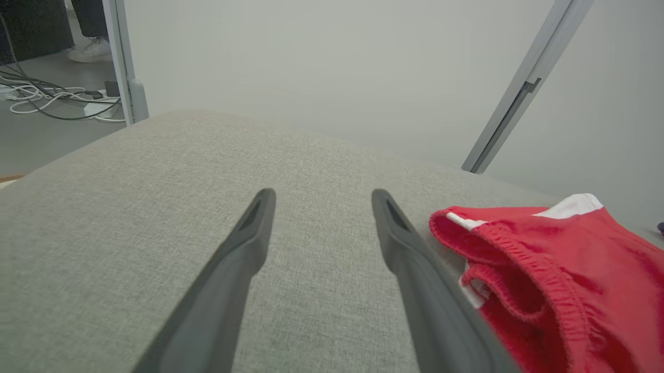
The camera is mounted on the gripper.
Tell me whether the spot at 327,250 is closer to the camera than the spot at 145,326. Yes or no?
no

the spot at 161,200 or the spot at 209,28 nearer to camera
the spot at 161,200

How far back from the lens is the spot at 358,98?
0.648 m

